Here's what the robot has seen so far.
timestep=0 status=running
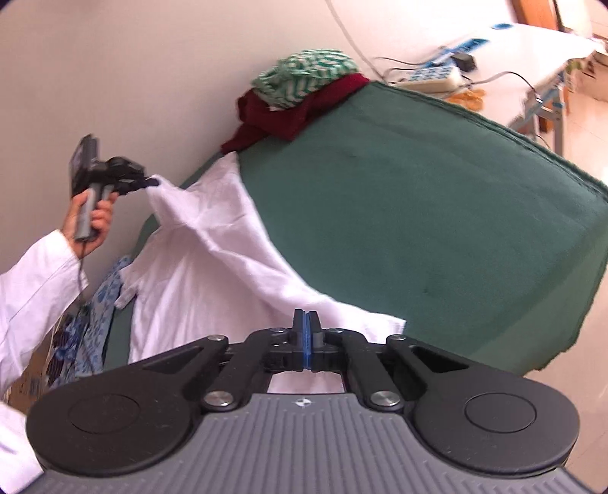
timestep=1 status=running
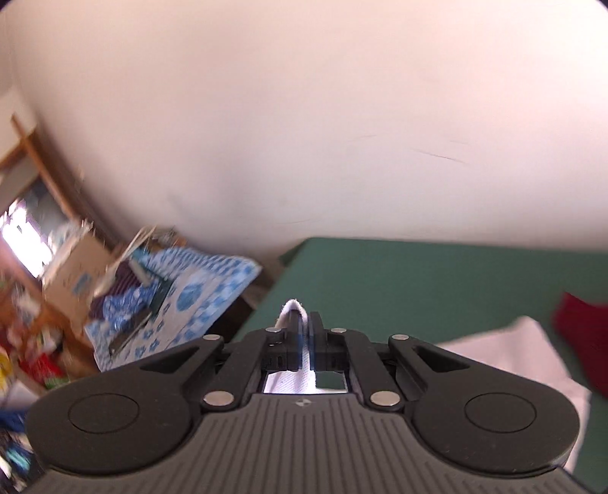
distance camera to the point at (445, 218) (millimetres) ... 313
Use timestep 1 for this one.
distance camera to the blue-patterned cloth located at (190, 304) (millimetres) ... 512
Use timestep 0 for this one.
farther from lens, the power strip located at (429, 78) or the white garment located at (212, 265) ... power strip
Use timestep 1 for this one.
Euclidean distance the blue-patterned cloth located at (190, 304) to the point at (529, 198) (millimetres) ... 562
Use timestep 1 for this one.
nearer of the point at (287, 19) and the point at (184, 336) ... point at (287, 19)
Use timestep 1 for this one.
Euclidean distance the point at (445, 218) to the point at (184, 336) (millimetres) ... 447
